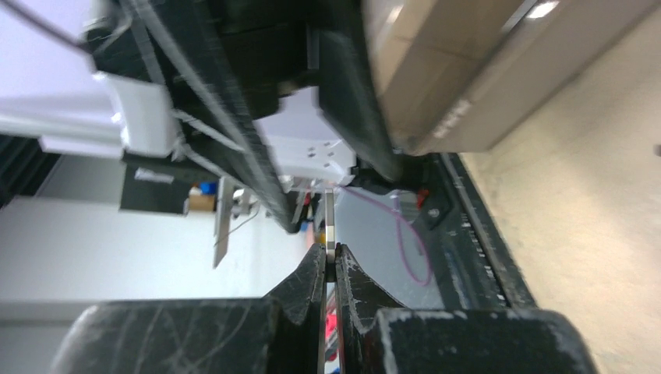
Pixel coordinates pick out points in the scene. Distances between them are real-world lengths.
Measure pixel (16,189) to pixel (86,278), straight line.

about 1.00m

Measure the straight-line distance from pixel (38,207) to pixel (248,86).

about 3.57m

how far is it pixel (57,308) to pixel (25,301)

about 0.19m

Which is farther from the spot the photo was taken from, pixel (38,207) or pixel (248,86)?

pixel (38,207)

Which is the closer of the two, pixel (57,308) or pixel (460,61)?

pixel (460,61)

Pixel (86,278) — depth?

about 2.55m

Pixel (16,189) is how far from the camera?

about 2.74m

I'd like the distance from the camera to pixel (25,301).

about 2.41m

